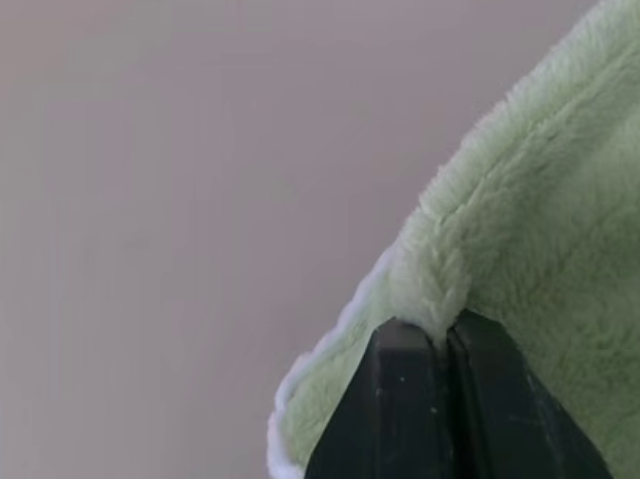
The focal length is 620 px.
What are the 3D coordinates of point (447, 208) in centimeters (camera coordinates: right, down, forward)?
(1.8, -0.4, 8.8)

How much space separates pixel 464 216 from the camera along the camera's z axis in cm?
8.7

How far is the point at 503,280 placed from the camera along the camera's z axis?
9.3 centimetres

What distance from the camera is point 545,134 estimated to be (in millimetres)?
94

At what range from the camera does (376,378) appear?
2.85 inches

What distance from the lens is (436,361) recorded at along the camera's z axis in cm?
7.5

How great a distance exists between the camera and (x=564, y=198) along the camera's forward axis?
0.097 m

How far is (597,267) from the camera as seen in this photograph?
97 mm

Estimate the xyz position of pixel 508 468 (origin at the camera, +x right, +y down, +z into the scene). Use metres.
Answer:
(0.019, 0.023, 0.059)

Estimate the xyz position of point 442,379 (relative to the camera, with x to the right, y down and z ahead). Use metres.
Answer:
(0.016, 0.018, 0.076)

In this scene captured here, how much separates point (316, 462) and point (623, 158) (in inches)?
2.84

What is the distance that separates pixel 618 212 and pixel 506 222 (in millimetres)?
23

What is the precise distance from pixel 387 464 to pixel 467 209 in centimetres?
4.0

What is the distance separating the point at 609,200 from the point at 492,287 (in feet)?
0.085

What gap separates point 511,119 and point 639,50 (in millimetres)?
28

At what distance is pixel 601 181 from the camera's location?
0.098 metres

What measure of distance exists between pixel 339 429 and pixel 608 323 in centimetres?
5.3

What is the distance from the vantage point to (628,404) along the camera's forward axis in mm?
92
